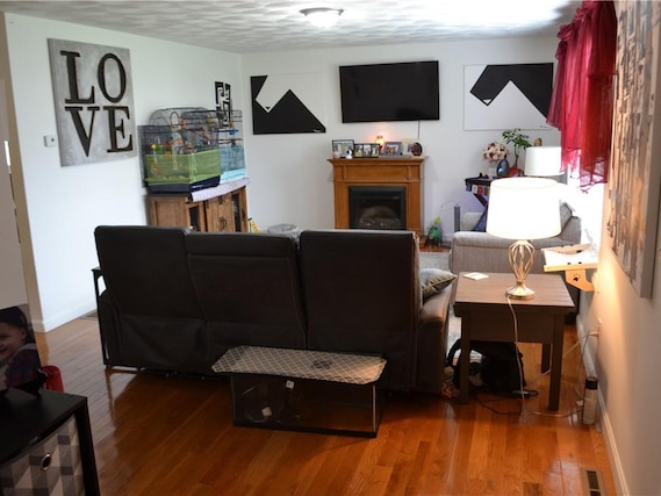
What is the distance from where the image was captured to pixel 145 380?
3.65m

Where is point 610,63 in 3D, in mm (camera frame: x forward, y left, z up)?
(2909, -1333, 879)

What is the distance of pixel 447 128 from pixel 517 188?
13.6ft

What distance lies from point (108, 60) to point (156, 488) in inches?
153

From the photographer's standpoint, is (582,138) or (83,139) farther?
(83,139)

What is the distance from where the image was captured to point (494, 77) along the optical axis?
6758 millimetres

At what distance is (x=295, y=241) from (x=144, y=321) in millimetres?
1084

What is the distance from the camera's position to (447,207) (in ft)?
23.6

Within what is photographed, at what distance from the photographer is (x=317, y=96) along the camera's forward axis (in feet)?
24.3

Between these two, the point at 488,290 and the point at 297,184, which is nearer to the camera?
the point at 488,290

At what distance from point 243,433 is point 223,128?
189 inches

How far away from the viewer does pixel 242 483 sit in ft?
8.61

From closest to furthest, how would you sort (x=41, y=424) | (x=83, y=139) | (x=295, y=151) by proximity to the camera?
(x=41, y=424), (x=83, y=139), (x=295, y=151)

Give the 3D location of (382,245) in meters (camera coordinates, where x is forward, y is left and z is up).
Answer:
(2.90, -0.25, 0.01)

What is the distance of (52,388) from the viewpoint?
2000 mm

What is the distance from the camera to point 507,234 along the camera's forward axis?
3.08m

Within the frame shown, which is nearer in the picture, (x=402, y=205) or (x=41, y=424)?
(x=41, y=424)

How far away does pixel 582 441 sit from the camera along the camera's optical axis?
2.86 metres

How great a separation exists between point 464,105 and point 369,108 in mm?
1084

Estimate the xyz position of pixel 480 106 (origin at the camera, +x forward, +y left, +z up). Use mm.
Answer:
(6869, -1682, 1591)

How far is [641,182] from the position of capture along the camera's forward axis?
206 cm

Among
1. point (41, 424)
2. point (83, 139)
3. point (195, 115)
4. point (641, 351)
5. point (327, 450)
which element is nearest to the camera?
point (41, 424)

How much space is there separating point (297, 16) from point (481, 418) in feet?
11.3
